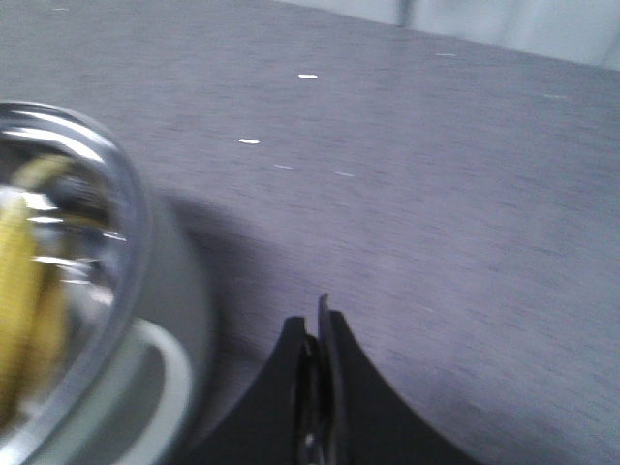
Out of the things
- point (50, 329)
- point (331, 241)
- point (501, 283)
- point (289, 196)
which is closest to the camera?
point (50, 329)

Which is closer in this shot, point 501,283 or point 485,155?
point 501,283

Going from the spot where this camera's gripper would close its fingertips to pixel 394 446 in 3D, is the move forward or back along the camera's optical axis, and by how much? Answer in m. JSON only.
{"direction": "back", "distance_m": 0.052}

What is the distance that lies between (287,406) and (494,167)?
358 mm

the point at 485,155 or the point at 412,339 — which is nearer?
the point at 412,339

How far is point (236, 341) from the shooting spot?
0.32m

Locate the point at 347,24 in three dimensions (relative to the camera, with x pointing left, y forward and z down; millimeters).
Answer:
(-43, 514, -211)

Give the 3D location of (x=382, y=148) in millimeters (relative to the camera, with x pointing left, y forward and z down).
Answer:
(-65, 412, -63)

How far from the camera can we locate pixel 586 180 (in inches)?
14.75

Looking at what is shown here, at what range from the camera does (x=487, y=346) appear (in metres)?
0.31

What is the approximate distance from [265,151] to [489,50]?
9.59 inches

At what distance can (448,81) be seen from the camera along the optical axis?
0.45 m

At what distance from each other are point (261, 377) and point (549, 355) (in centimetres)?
27.6

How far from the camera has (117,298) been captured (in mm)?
191

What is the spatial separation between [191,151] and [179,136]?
0.080ft

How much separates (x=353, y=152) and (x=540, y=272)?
17.3 centimetres

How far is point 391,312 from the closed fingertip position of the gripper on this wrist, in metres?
0.22

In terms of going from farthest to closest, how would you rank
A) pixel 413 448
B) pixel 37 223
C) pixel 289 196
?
pixel 289 196, pixel 37 223, pixel 413 448

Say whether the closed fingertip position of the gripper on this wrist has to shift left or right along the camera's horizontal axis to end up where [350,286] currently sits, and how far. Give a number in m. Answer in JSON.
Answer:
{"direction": "right", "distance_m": 0.028}

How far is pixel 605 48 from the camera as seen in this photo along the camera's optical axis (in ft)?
1.40

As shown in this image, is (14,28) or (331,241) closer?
(331,241)

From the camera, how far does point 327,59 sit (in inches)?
19.07

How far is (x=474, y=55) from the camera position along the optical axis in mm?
468

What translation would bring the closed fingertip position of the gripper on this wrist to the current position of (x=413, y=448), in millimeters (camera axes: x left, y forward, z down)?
(-11, -52, -2)

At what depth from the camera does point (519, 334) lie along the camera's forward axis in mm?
312

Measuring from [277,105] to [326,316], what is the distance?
1.213ft

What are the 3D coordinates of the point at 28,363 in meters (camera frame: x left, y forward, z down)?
(0.146, 0.253, 0.075)
